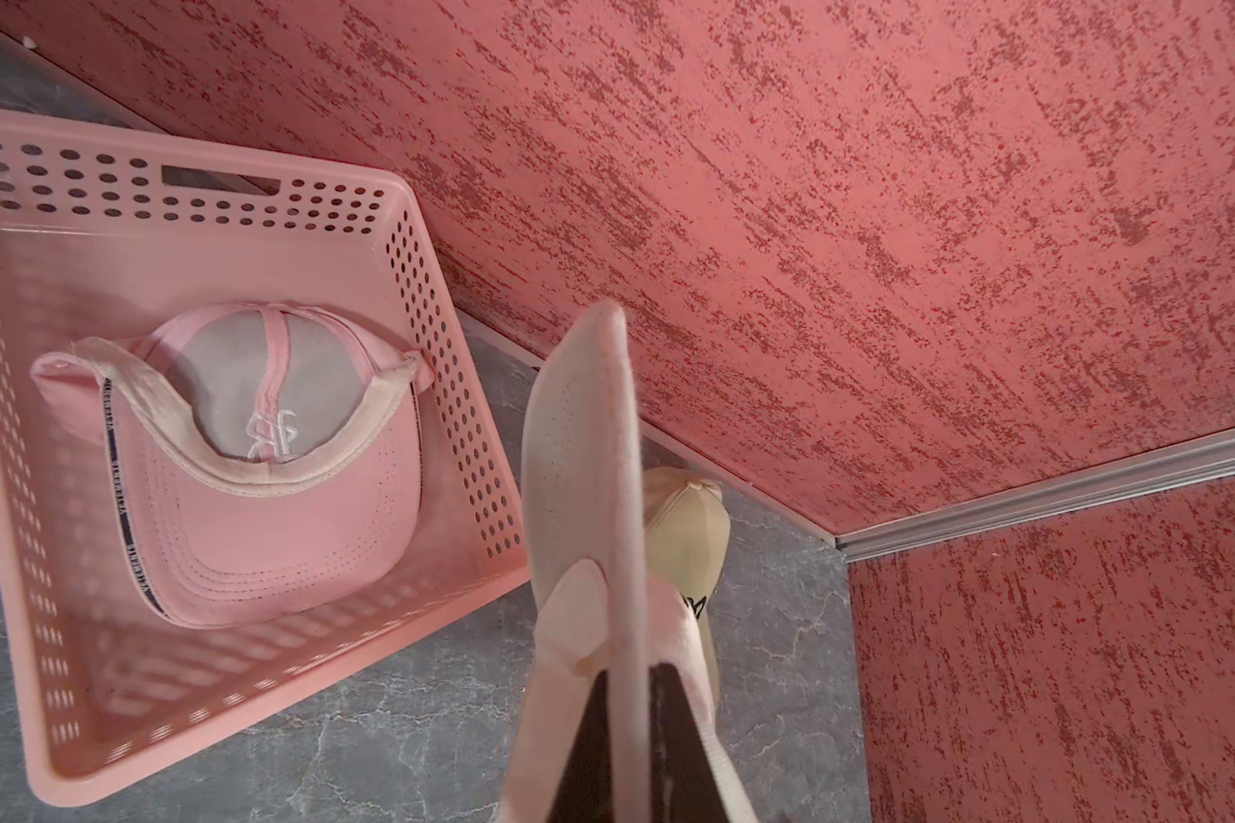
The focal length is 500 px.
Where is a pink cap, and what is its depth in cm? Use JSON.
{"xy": [250, 416], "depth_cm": 35.1}
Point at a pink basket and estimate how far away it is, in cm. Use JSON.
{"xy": [82, 243], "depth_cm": 33.8}
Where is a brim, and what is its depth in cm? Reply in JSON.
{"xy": [230, 561], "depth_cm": 31.4}
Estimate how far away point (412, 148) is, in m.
0.41
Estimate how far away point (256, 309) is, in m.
0.36
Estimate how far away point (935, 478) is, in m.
0.68
